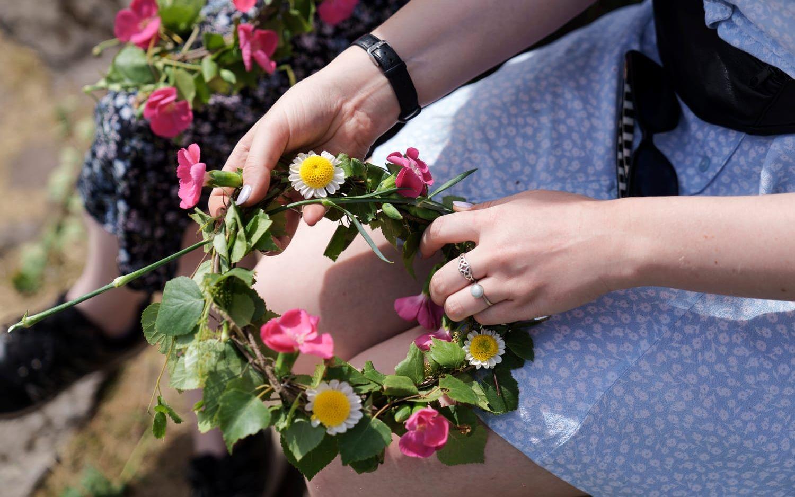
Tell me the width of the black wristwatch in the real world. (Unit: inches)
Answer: 0.7 in.
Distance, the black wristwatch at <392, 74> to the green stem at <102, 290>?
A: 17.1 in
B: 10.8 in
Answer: B
